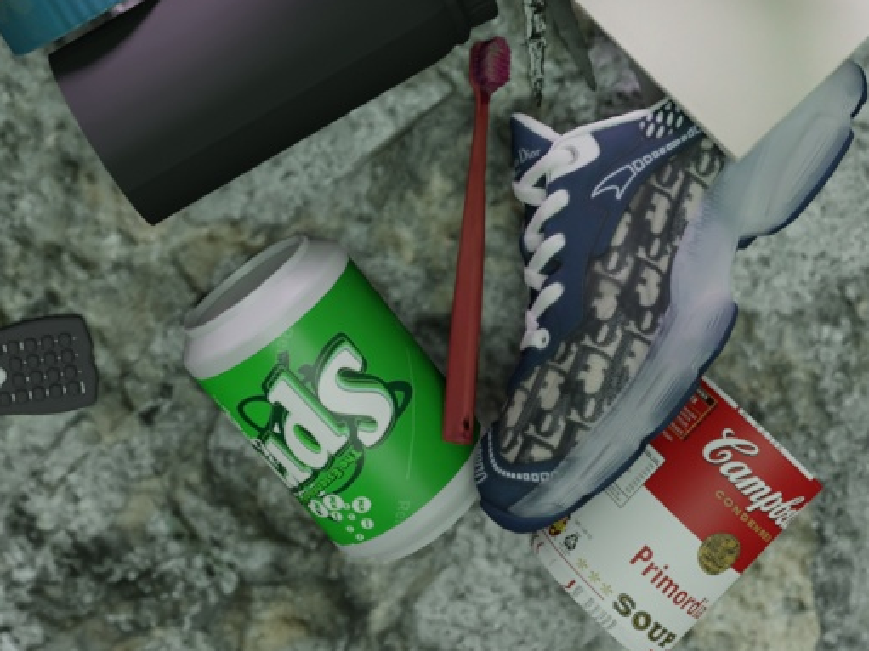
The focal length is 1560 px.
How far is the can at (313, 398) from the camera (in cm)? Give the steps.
Edges: (235, 271), (444, 532)
True size ≈ 15.3 cm
Size in pixels = √((444 - 235)² + (532 - 271)²) = 334 px
Depth = focal length × true size / size in pixels = 1560 × 15.3 / 334 = 71.5 cm
